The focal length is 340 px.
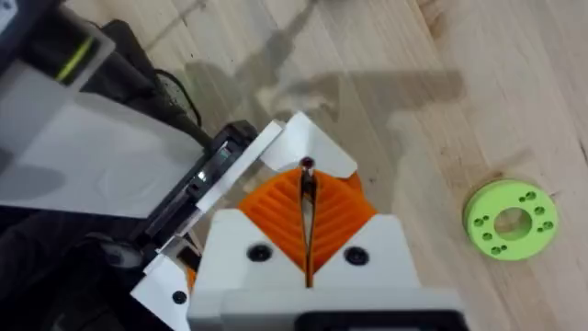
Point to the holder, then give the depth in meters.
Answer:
[480, 222], 0.357 meters

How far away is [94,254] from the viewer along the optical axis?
1.221 metres

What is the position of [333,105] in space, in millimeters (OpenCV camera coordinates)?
(39, -60, 365)

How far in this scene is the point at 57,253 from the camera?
3.385 ft

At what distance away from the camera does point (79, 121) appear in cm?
13.3

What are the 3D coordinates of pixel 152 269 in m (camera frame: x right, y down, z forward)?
(-0.098, 0.074, 0.227)

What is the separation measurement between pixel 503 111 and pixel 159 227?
0.341m

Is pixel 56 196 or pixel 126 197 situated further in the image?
pixel 126 197

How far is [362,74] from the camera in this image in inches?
13.97

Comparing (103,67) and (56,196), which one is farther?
(103,67)

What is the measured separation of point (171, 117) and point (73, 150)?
8.0 cm

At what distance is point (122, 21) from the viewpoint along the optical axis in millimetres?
367

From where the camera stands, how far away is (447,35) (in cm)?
33.8

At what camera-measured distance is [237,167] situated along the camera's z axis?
19.8 centimetres

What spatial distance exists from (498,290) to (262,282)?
0.388 metres

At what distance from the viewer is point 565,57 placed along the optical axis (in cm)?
33.0

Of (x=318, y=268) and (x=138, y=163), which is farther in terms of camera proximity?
(x=138, y=163)

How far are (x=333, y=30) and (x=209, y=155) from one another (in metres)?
0.219
